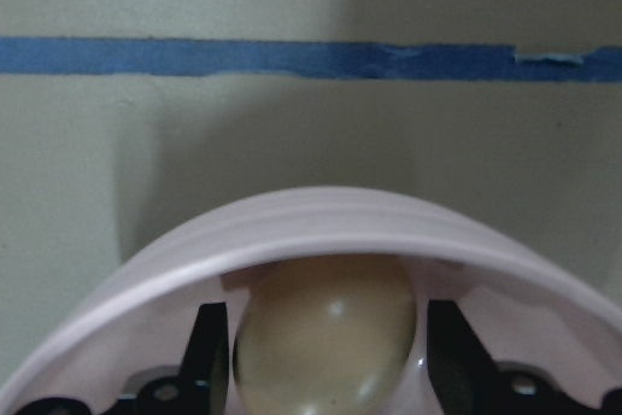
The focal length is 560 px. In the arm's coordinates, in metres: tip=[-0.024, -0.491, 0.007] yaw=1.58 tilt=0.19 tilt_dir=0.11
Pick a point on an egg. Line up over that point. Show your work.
Egg: pixel (329, 321)
Going straight down, the gripper lands at: (326, 334)
Gap right in the picture ≈ -0.002 m
Gap up in the picture ≈ 0.022 m
Picture right, in the arm's axes = (cos(yaw), sin(yaw)) = (cos(1.58), sin(1.58)) = (-0.009, 1.000)
Picture up, in the arm's axes = (-sin(yaw), cos(yaw)) = (-1.000, -0.009)
Move = gap right × picture right + gap up × picture up = -0.002 × (-0.009, 1.000) + 0.022 × (-1.000, -0.009) = (-0.022, -0.002) m
Goal = tip + move = (-0.024, -0.491) + (-0.022, -0.002) = (-0.046, -0.493) m
Length of the move = √((-0.022)² + (-0.002)²) = 0.022 m
Lined up to begin with (within 0.02 m)? 0.022 ≥ 0.02, so no
